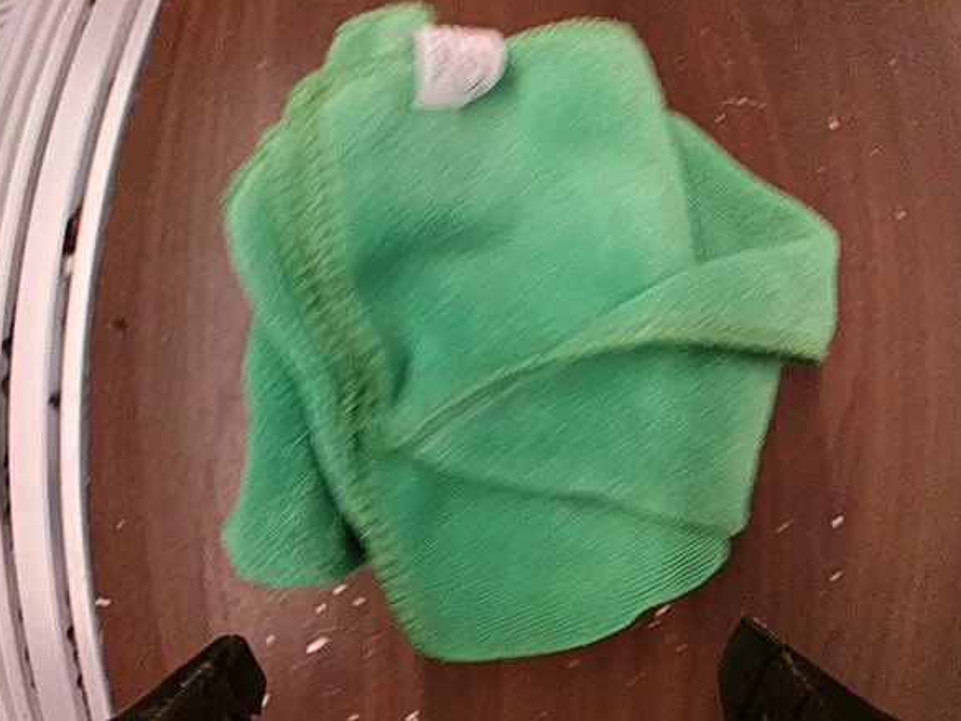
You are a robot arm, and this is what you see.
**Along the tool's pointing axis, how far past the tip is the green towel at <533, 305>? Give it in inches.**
Approximately 2.8 in.

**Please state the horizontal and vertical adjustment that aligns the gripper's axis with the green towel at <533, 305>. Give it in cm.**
You'd move 1.0 cm to the right and 4.8 cm up.

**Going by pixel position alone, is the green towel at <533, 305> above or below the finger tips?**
The green towel at <533, 305> appears above the finger tips in the picture.

